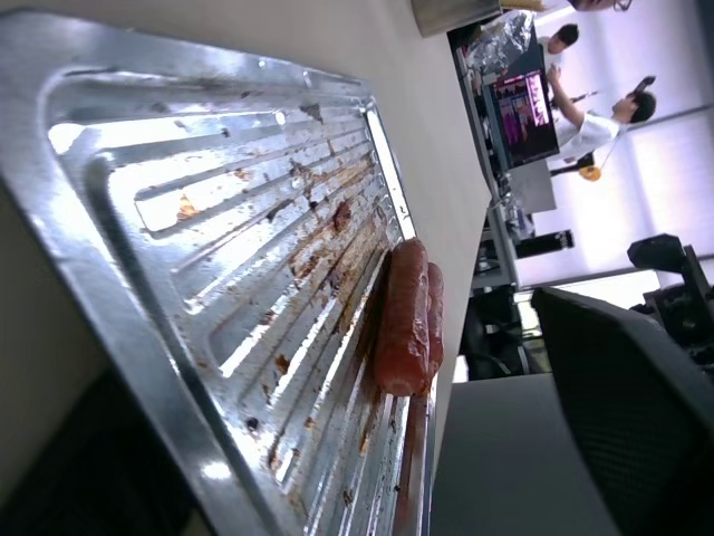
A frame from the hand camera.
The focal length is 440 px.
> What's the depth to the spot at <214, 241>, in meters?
The depth is 0.101 m.
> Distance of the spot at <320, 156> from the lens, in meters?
I'd estimate 0.163 m.
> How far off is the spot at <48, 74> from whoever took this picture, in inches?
Maybe 2.6 in.
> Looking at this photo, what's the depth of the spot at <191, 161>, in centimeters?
9.5 cm, roughly.
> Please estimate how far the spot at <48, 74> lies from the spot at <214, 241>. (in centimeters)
The distance is about 4.4 cm.
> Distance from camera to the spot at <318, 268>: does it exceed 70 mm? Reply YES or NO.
YES.
